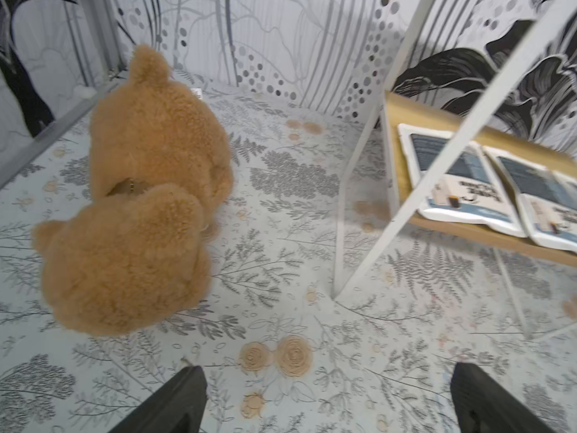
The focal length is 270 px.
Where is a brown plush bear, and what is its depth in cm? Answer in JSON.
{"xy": [125, 266], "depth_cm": 19.8}
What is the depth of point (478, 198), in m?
0.231
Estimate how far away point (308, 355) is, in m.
0.287
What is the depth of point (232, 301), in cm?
30.0
